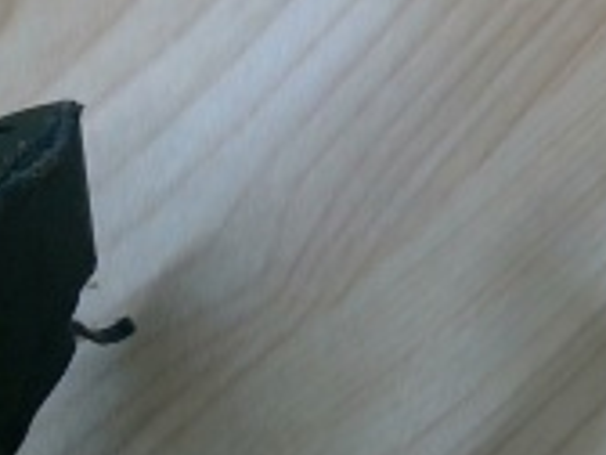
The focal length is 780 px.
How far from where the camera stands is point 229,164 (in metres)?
0.120

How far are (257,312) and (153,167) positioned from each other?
0.092 ft

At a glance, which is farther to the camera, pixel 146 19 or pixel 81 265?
pixel 146 19

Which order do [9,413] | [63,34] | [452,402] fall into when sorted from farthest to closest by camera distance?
[63,34]
[452,402]
[9,413]

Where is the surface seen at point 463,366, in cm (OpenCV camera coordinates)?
(2.2, 1.9, 10.8)

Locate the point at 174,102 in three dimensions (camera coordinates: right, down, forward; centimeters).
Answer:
(-2.0, -2.0, 12.3)

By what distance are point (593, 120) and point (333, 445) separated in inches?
2.49

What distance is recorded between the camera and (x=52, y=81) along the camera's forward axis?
125 millimetres

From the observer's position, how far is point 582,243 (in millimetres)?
114

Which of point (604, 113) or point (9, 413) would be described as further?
point (604, 113)

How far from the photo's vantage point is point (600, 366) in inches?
4.25

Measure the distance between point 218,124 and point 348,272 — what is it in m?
0.031

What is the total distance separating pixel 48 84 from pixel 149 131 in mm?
19

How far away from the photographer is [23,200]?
0.231 feet

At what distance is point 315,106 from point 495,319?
4.2 cm

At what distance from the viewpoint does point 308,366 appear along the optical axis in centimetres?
10.9

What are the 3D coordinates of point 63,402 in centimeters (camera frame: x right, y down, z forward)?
(-3.2, 2.3, 10.8)

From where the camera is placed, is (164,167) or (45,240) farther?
(164,167)

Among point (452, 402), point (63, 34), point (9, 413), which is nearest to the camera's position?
point (9, 413)

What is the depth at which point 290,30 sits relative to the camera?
5.02 inches

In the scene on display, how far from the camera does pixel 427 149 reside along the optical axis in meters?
0.120

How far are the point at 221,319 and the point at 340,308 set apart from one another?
0.017 m

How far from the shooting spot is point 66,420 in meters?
0.107
